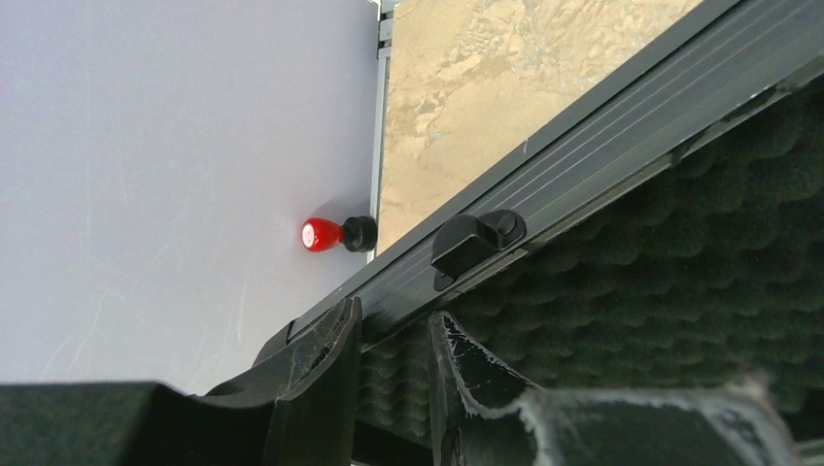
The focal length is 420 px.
- would the red-topped knob seen at (322, 233) be more than 30 millimeters across
Return a boolean.
- true
- how far away is the red-topped knob seen at (322, 233) from the camera in this shot
In mm, please.
- 423 millimeters
